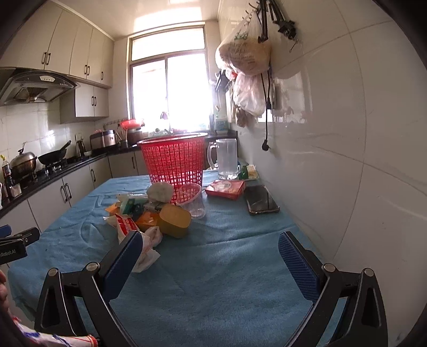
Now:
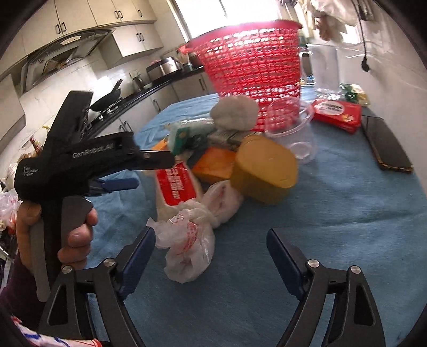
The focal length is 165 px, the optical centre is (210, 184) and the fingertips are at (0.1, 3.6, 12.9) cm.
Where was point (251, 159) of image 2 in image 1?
[167, 216]
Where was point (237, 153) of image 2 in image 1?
[159, 214]
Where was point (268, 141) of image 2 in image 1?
[177, 207]
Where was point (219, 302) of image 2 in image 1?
[159, 278]
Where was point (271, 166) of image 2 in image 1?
[177, 218]
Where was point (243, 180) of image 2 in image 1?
[163, 225]
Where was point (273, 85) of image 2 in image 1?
[183, 176]
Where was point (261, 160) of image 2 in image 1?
[172, 216]
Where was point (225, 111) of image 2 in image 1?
[154, 191]
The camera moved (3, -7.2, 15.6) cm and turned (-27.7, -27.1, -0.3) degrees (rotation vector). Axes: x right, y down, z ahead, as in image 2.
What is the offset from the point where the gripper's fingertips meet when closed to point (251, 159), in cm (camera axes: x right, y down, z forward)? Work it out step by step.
In image 1: (167, 216)
Lens distortion: too large to triangulate
Depth ~ 14.8 cm
Right of the camera = (x - centre x) * depth / focal length = (251 - 210) * 14.8 / 165 = 3.7 cm
Down from the camera = (y - centre y) * depth / focal length = (159 - 184) * 14.8 / 165 = -2.2 cm
Offset = (right, down, depth) - fingertips = (3.7, -2.2, 14.8) - (0.1, 3.6, 12.9) = (3.6, -5.8, 1.9) cm
Between the fingers? no
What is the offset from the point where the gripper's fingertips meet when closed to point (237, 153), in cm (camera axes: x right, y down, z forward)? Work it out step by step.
In image 1: (159, 214)
Lens distortion: too large to triangulate
Depth ~ 15.2 cm
Right of the camera = (x - centre x) * depth / focal length = (237 - 210) * 15.2 / 165 = 2.5 cm
Down from the camera = (y - centre y) * depth / focal length = (153 - 184) * 15.2 / 165 = -2.9 cm
Offset = (right, down, depth) - fingertips = (2.5, -2.9, 15.2) - (0.1, 3.6, 12.9) = (2.4, -6.5, 2.3) cm
Between the fingers? no
